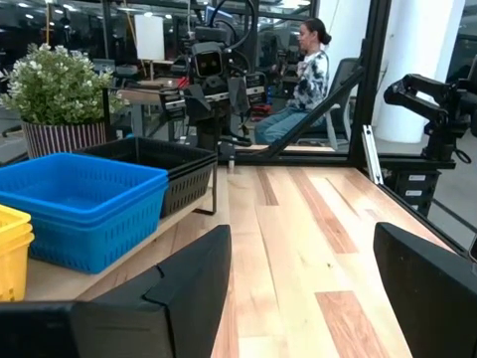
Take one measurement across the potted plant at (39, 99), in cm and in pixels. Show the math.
Physical size ≈ 15.3 cm
Edges: (4, 106), (102, 89)
Size in pixels = √((102 − 4)² + (106 − 89)²) = 99 px
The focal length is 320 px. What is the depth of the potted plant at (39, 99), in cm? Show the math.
Distance = focal length × physical size ÷ size in pixels = 320 × 15.3 ÷ 99 = 49.5 cm
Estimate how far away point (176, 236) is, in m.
0.454
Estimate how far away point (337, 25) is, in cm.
455.3
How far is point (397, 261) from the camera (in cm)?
8.9
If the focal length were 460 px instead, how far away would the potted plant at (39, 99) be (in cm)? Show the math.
Distance = focal length × physical size ÷ size in pixels = 460 × 15.3 ÷ 99 = 71.1 cm
